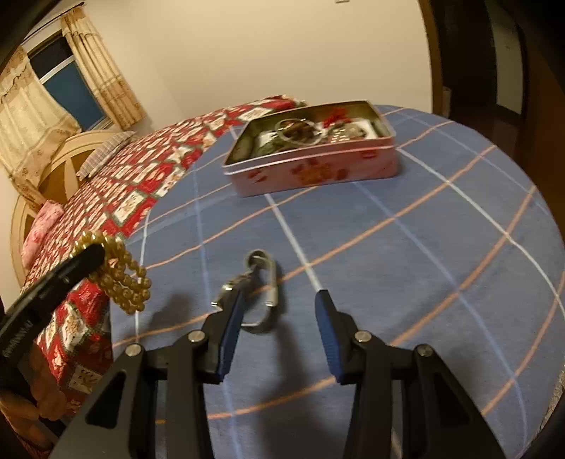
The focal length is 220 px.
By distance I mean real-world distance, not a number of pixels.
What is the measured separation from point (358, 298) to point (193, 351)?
11.7cm

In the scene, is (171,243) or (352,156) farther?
(171,243)

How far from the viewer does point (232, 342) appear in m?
0.085

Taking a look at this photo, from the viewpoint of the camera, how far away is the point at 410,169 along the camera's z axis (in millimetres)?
206

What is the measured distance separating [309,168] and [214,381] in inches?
8.28

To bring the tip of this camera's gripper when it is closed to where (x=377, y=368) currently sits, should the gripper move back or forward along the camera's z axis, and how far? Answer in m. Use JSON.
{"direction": "back", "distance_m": 0.071}

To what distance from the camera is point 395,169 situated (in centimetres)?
20.2

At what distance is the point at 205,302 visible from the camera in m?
0.184

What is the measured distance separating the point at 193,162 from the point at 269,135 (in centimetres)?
15.4

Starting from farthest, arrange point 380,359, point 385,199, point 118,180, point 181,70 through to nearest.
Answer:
point 181,70 → point 118,180 → point 385,199 → point 380,359

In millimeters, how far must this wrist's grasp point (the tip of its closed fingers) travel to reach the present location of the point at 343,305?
50

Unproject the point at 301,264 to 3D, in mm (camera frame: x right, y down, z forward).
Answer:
(21, 20, 178)

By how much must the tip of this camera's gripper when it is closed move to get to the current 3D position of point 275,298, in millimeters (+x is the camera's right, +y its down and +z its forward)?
(-2, 6, 28)

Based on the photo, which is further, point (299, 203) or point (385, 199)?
point (299, 203)

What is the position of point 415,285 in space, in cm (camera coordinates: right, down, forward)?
(10.2, 3.3, 13.3)

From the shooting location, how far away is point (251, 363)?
138 mm

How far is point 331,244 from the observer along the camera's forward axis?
0.595 ft

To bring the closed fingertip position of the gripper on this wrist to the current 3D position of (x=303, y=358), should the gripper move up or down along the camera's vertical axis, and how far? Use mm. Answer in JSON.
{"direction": "down", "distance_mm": 42}

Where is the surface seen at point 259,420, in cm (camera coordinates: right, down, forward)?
(-1.1, 11.9, 10.7)

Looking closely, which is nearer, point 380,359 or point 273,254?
point 380,359

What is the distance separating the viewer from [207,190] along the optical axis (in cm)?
30.0

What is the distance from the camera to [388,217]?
0.584 ft

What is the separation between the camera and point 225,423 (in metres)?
0.109

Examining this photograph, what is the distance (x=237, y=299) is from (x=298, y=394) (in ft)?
0.252

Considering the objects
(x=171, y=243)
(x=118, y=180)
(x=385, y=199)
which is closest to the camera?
(x=385, y=199)

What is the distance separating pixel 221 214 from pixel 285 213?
8.5 cm

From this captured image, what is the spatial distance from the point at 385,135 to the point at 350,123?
0.198ft
